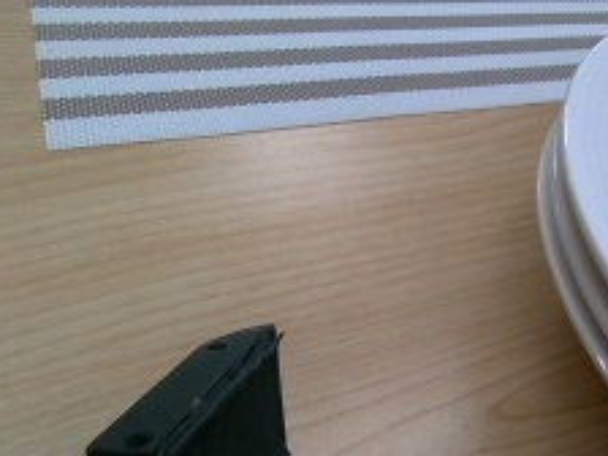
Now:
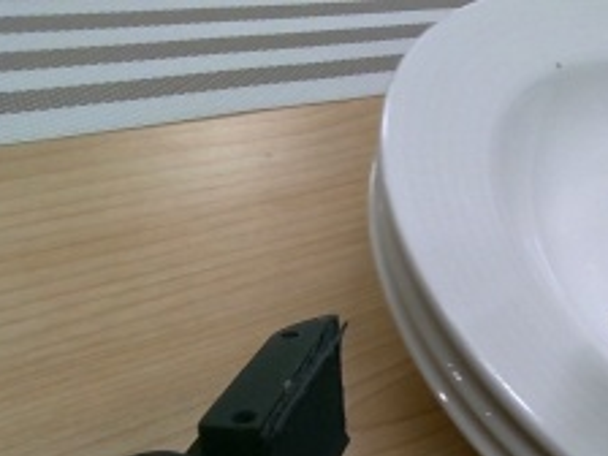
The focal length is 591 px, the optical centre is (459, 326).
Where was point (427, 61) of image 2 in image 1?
[598, 72]
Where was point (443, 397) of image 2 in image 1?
out of view
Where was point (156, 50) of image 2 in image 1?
[313, 54]
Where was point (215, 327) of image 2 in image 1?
[374, 313]
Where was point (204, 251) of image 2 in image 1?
[362, 242]
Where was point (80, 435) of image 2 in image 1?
hidden
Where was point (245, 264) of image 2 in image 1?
[399, 257]
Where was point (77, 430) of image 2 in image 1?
hidden
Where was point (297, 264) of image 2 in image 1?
[446, 261]
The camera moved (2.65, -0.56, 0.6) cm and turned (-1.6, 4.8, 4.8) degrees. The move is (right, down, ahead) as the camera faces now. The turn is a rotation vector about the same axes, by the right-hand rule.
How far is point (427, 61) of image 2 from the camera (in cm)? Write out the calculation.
Match in image 1: (598, 72)
Lens distortion: small
Without the rotation = (598, 72) rotated by (1.6, -4.8, -4.8) degrees = (526, 47)
Parallax in x = 526 − 427 = 99 px
Pixels from centre = 526 − 459 = 67 px
Depth = (focal length × move right − pixels from centre × move ahead) / parallax = (591 × 2.65 − 67 × 0.6) / 99 = (1566.15 − 40.2) / 99 = 1525.95 / 99 = 15.4 cm
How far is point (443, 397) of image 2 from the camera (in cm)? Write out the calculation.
Match in image 1: out of view, so can't triangulate
Depth by eye ≈ 11.4 cm
